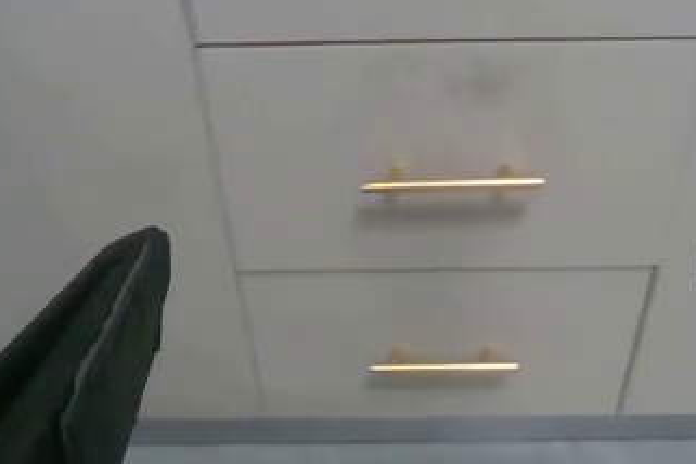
Question: What's the end-to-end length of the pulled-out pale drawer at [569, 111], in centimeters? Number only.
Answer: 39.0

